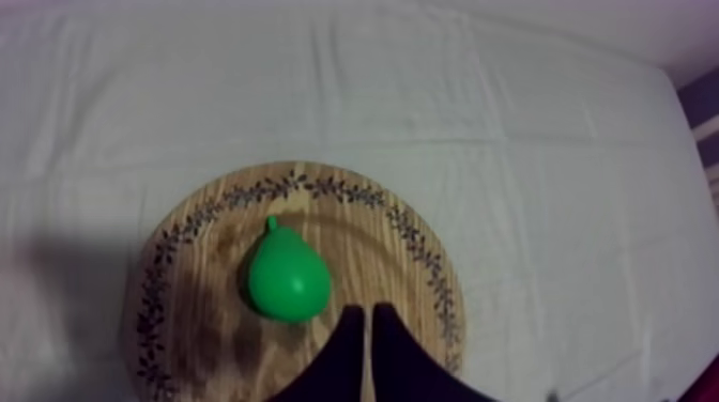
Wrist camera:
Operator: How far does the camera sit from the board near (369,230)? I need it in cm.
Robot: Around 40.4 centimetres.
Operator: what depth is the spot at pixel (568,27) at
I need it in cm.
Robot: 62.6 centimetres, roughly.
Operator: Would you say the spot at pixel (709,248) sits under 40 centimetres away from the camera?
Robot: no
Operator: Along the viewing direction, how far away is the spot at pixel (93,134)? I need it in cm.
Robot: Its depth is about 34.9 centimetres.
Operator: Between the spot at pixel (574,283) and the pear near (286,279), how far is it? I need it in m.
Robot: 0.382 metres or so.
